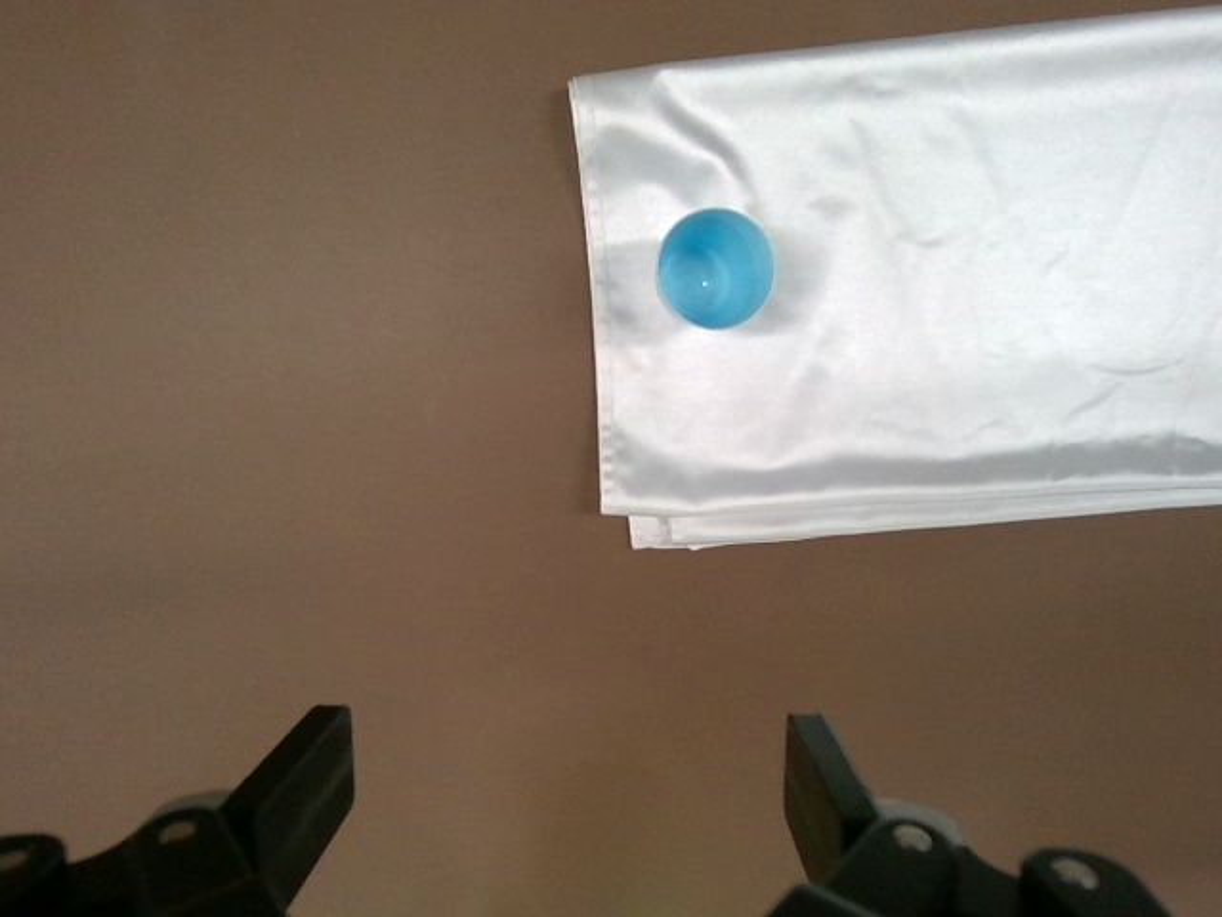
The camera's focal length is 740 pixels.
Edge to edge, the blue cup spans 0.074 m.
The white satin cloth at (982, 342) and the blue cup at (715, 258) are 0.235 m apart.
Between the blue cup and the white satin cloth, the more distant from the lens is the white satin cloth.
